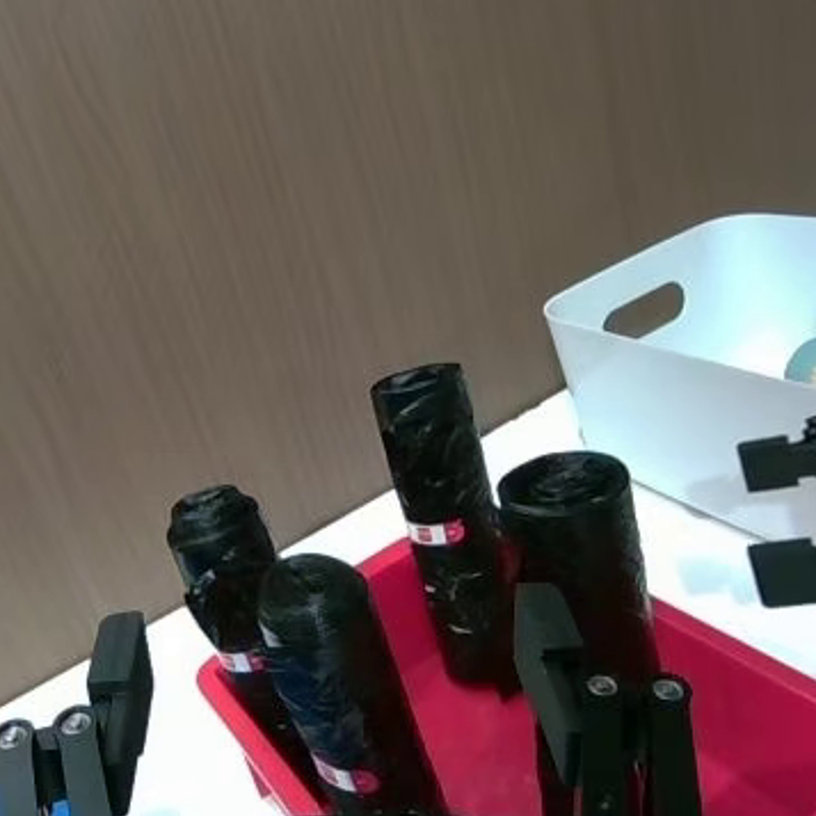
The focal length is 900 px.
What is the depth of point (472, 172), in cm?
65.7
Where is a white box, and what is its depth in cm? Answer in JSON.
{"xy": [668, 401], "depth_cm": 51.5}
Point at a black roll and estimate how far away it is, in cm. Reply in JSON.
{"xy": [332, 666], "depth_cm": 30.2}
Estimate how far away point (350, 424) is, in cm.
65.3
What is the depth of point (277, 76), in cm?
57.8
